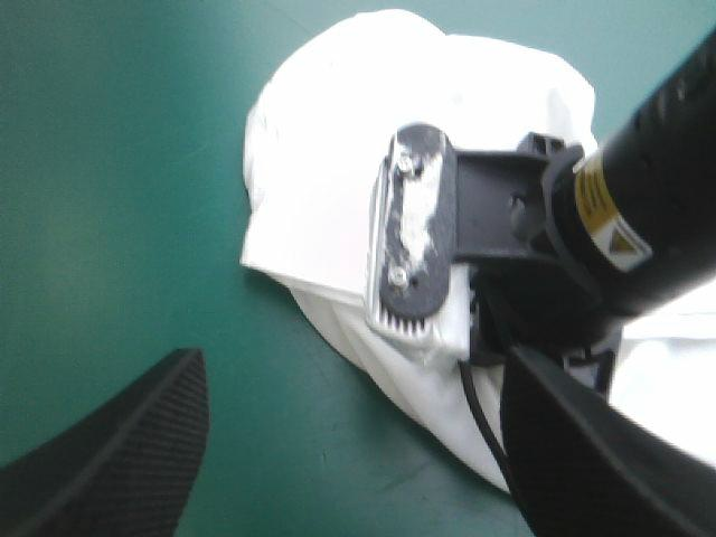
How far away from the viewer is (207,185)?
0.375m

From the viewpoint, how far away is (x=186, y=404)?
106 millimetres

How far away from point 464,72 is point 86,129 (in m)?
0.276

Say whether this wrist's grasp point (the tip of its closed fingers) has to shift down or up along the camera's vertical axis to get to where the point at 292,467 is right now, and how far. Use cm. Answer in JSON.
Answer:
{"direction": "down", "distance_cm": 9.0}

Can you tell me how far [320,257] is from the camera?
336mm

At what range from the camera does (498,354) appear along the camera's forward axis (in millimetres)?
224

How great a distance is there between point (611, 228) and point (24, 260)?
33.5 centimetres

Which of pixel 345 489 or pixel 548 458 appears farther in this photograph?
pixel 345 489

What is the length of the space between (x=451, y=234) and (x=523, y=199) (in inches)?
1.31

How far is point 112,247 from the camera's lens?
0.353m

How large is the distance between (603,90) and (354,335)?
10.84 inches

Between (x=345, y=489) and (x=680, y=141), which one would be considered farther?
(x=345, y=489)

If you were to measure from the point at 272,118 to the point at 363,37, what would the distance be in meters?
0.106

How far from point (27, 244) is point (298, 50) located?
0.232 m

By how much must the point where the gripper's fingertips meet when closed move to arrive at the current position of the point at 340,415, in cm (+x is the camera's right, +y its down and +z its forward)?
(-0.9, 6.7, 19.1)

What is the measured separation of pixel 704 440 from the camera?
0.989 ft

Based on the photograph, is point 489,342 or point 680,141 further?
point 489,342

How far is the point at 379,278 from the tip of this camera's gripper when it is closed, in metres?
0.066

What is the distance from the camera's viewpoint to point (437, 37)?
1.431ft

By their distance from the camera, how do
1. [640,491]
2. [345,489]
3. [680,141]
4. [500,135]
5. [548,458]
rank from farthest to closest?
1. [500,135]
2. [345,489]
3. [680,141]
4. [548,458]
5. [640,491]

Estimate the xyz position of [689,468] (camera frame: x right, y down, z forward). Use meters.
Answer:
(0.044, 0.030, 0.074)

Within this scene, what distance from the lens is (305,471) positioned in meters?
0.298

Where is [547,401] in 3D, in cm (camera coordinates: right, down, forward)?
(3.3, 2.8, 9.6)

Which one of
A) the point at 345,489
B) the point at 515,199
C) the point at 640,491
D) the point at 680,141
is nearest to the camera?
the point at 640,491

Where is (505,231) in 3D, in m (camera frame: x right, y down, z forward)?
(0.053, -0.004, 0.195)

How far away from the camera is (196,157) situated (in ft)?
1.262

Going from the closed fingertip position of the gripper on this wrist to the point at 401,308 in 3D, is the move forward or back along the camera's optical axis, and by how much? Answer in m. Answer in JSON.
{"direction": "forward", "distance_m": 0.059}
